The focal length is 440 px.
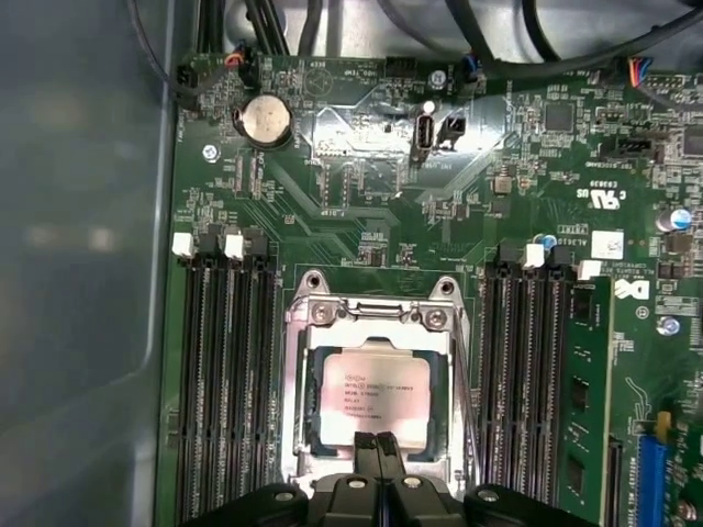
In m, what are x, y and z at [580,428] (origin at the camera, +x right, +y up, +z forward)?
(0.086, -0.060, 0.162)

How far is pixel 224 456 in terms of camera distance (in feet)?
0.593

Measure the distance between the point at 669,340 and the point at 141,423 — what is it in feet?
0.722

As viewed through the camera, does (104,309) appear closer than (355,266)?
Yes

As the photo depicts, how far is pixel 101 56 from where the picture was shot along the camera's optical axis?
137 mm

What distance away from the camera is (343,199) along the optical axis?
0.601 feet

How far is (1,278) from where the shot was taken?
0.336 ft

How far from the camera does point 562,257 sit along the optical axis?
0.162m

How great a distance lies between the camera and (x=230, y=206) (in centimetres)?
18.4

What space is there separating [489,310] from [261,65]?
0.142 m

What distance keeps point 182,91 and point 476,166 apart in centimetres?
12.2

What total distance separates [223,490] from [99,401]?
67 millimetres

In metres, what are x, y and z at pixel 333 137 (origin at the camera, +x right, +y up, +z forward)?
(-0.008, 0.055, 0.184)

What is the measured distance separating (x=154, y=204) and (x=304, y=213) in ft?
0.202

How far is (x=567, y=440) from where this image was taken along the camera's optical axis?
17.0 cm

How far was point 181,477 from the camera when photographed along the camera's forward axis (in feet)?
0.592

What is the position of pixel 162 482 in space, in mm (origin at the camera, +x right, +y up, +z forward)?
(-80, -90, 181)

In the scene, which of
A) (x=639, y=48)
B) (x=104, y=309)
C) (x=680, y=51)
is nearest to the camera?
(x=104, y=309)

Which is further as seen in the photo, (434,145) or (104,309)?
(434,145)

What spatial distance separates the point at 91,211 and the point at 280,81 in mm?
94

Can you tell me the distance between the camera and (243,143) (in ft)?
0.606

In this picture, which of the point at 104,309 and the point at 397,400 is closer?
the point at 104,309

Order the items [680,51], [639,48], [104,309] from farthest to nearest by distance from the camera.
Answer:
[680,51] > [639,48] > [104,309]
